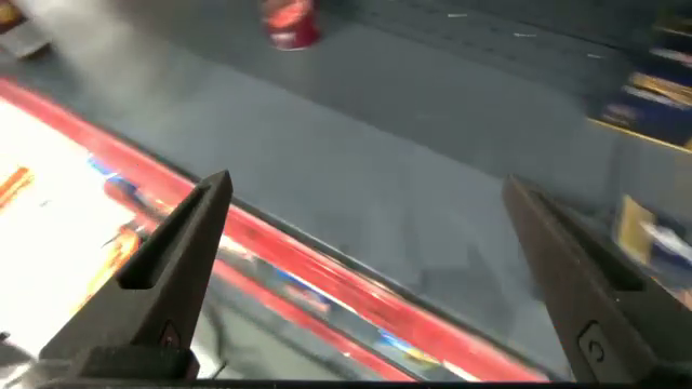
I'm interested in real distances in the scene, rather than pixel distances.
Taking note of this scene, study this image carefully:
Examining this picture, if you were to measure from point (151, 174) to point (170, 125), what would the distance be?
0.184 feet

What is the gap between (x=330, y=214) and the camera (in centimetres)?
30.3

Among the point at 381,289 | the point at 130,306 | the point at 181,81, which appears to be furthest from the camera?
the point at 181,81

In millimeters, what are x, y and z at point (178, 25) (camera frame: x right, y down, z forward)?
(-206, -210, 437)

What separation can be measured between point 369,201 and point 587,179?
196 mm

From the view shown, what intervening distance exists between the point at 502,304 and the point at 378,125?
0.192 metres

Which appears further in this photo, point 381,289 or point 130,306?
point 381,289

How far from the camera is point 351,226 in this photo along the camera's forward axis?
297mm

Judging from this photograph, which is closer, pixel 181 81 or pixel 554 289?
pixel 554 289

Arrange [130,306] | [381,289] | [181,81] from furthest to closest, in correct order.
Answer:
[181,81], [381,289], [130,306]

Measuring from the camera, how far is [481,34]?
1.320 ft

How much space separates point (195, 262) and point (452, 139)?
0.292 m

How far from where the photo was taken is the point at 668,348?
0.064 metres

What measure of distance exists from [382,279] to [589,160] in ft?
0.732

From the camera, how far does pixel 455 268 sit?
0.276 meters

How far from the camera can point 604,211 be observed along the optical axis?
29.6cm

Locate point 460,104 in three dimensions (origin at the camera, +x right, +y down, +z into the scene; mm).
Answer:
(118, -91, 359)

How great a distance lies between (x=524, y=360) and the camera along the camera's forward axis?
0.244 meters

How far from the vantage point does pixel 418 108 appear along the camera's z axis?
35.8cm

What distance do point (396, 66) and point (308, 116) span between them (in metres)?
0.115

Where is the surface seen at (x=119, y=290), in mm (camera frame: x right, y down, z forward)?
(-48, 20, 74)

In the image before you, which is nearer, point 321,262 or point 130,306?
point 130,306

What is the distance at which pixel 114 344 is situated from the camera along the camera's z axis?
0.208 ft
